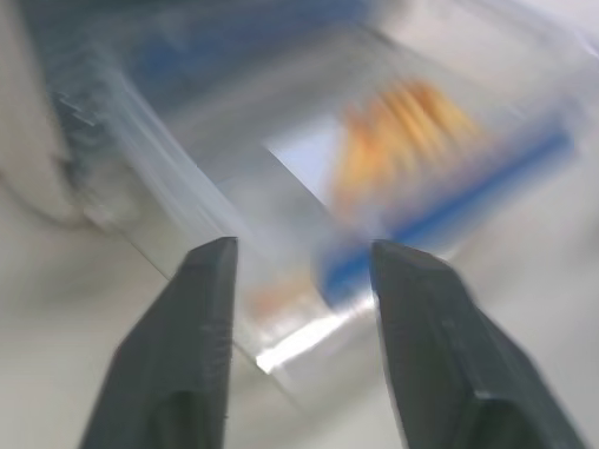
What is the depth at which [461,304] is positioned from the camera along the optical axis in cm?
7.0

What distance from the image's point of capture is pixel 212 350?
0.06 meters

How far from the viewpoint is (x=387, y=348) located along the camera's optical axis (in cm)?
8.5

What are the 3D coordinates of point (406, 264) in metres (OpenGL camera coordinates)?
(0.018, -0.007, -0.080)

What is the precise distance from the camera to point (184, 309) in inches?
2.70

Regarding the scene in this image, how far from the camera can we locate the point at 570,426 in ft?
0.20

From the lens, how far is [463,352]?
6.3 cm

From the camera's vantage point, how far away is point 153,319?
0.220 feet

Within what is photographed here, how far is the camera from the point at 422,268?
0.255ft

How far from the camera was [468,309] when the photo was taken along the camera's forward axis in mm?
70

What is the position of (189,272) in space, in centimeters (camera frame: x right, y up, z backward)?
(-1.8, -0.8, -7.7)
